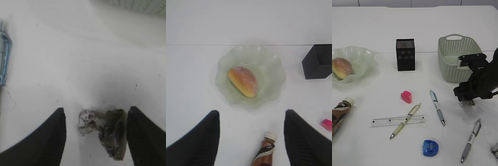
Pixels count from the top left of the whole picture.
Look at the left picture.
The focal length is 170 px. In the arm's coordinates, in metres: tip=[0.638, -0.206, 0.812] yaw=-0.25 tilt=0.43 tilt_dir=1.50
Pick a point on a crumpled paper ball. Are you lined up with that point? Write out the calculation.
Crumpled paper ball: at (105, 133)
Spot straight below the gripper: (97, 105)
Offset right in the picture ≈ 0.007 m
Offset up in the picture ≈ -0.015 m
Picture right, in the arm's axes = (cos(yaw), sin(yaw)) = (cos(-0.25), sin(-0.25)) = (0.969, -0.247)
Picture up, in the arm's axes = (-sin(yaw), cos(yaw)) = (0.247, 0.969)
Move = offset right × picture right + offset up × picture up = 0.007 × (0.969, -0.247) + (-0.015) × (0.247, 0.969) = (0.003, -0.016) m
New position = tip + move = (0.638, -0.206) + (0.003, -0.016) = (0.641, -0.222) m
Distance to move = √(0.003² + (-0.016)²) = 0.016 m
Lined up (within 0.02 m)? 0.016 < 0.02, so yes
